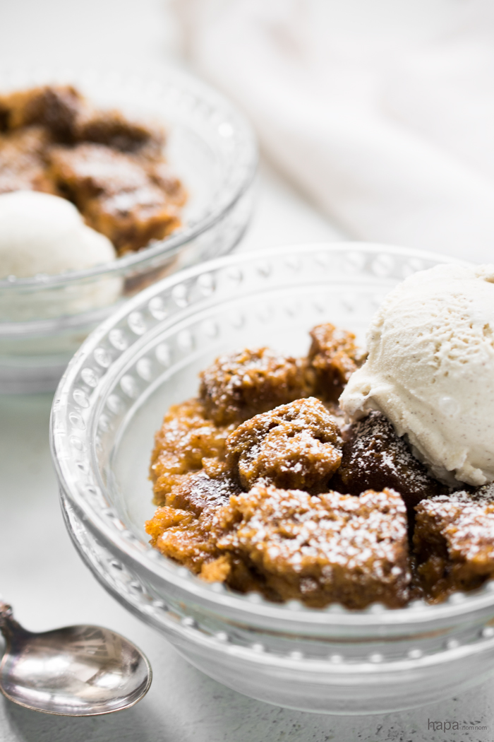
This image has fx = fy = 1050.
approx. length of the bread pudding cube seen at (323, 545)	4.4 centimetres
